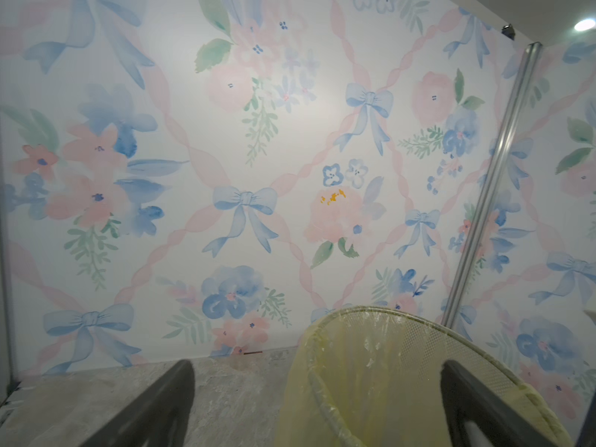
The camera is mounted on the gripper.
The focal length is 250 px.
The bin at (357,368): how far in front of the fingers, along the direction the hand points (centimeters)? Digits only. 16.9
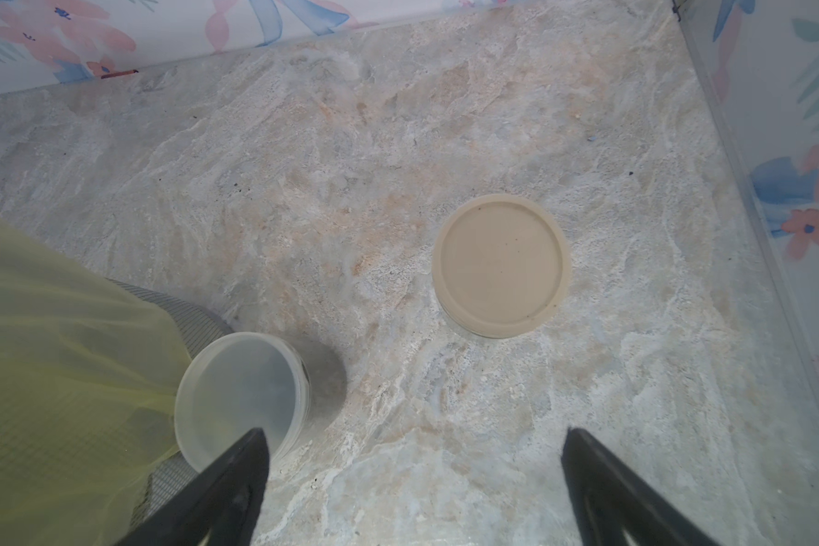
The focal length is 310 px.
The flat tan round lid: how far in front of the fingers, along the direction the hand points (centimeters)? Digits only. 10.3
